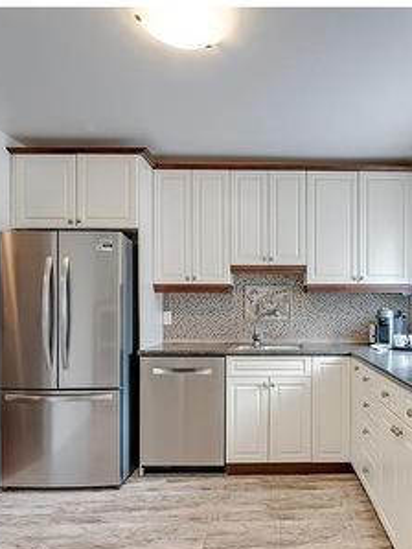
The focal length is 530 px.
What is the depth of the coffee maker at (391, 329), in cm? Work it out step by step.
Endpoints: (390, 308), (390, 346)
True span ≈ 30.5 cm
Span in the image = 346 − 308 = 38 px
Depth = focal length × true span / span in the image = 530 × 30.5 / 38 = 425.4 cm
